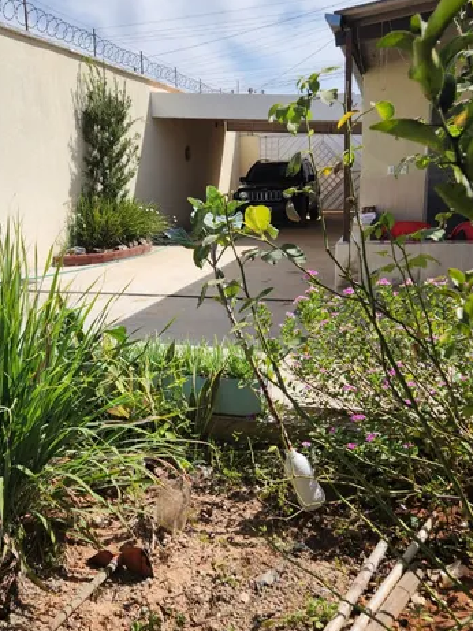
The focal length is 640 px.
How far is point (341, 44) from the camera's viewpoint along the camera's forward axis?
694 centimetres

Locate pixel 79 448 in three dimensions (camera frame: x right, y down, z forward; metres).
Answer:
(-0.60, 0.51, 2.44)

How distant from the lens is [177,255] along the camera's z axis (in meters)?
11.5

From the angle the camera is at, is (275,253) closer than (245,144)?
Yes

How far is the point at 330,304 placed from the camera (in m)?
3.33

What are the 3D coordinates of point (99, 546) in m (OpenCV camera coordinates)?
(-0.47, 0.79, 2.16)

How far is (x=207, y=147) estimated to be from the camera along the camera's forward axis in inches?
703

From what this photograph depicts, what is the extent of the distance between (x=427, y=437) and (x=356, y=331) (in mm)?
1350

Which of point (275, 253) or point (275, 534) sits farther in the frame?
point (275, 534)

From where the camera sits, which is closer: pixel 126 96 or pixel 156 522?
pixel 156 522

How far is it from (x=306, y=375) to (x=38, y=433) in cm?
148

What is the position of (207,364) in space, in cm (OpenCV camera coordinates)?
(-15, 24, 317)

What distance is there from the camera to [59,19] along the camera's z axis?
10024mm

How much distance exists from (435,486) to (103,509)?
1.21 meters

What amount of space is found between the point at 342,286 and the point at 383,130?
6539mm

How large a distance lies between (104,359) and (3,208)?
7.42 m

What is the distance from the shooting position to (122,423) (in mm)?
2480

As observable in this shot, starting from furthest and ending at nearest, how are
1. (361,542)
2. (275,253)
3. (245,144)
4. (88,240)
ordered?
(245,144), (88,240), (361,542), (275,253)

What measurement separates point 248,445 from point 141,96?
39.0 feet

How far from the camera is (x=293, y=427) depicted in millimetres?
2878

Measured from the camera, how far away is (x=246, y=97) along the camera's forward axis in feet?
44.2

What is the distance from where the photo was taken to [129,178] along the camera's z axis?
12327 mm

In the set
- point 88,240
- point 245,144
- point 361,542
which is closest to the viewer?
point 361,542
